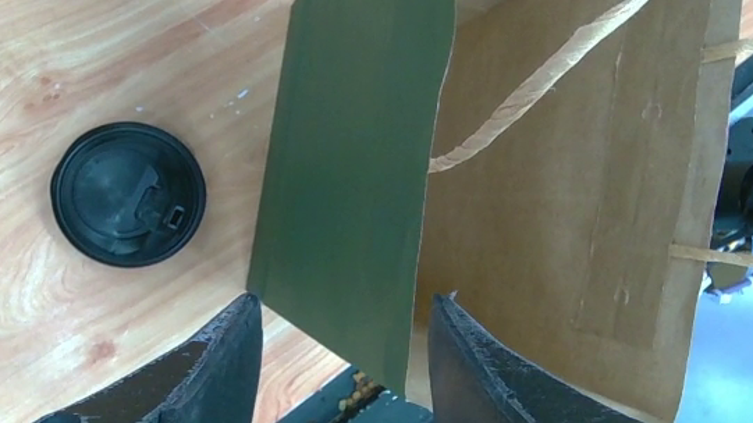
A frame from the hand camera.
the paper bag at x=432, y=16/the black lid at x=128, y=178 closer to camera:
paper bag
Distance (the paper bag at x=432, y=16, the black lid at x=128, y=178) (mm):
266
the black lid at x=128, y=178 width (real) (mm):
91
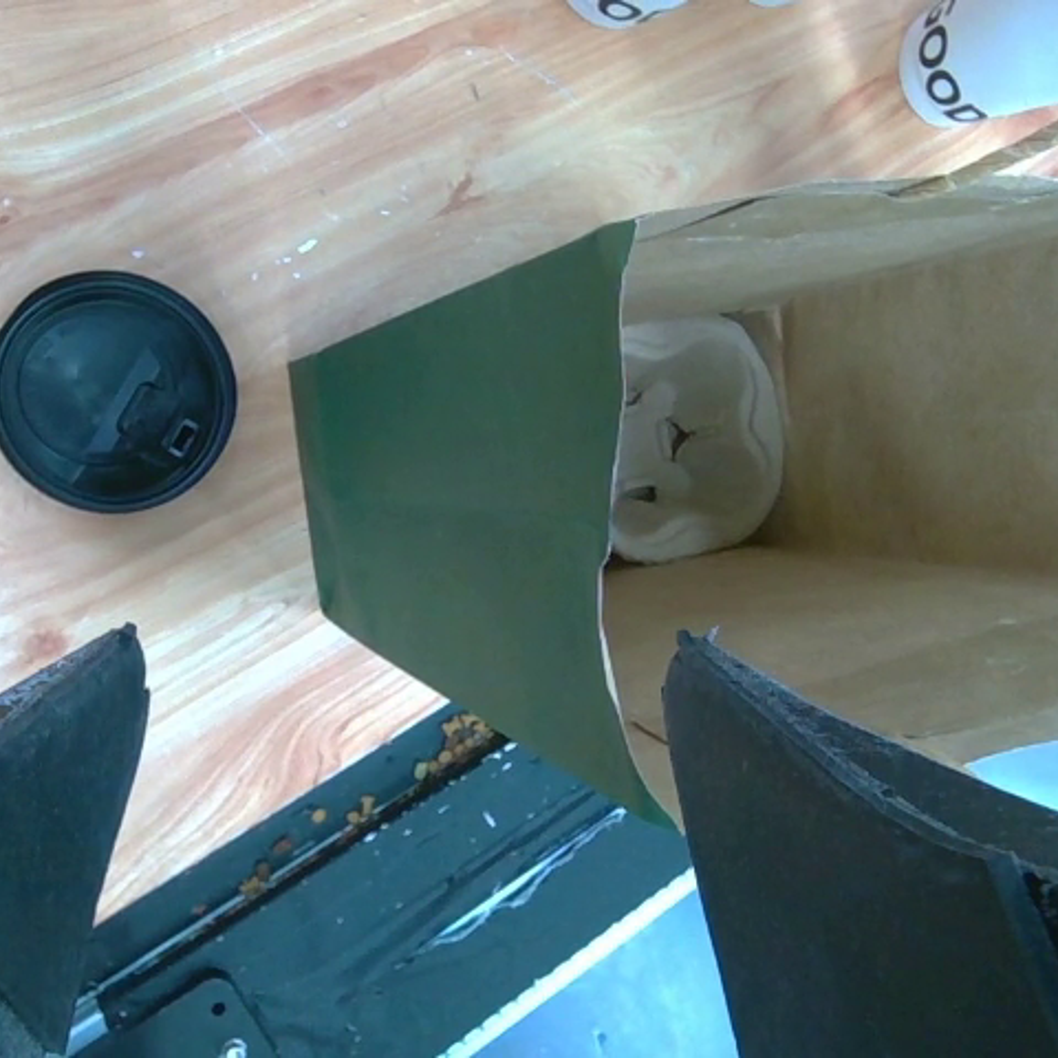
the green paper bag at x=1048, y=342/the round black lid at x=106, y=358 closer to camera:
green paper bag
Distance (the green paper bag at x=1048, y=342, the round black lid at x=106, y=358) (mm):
328
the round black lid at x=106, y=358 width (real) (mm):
90
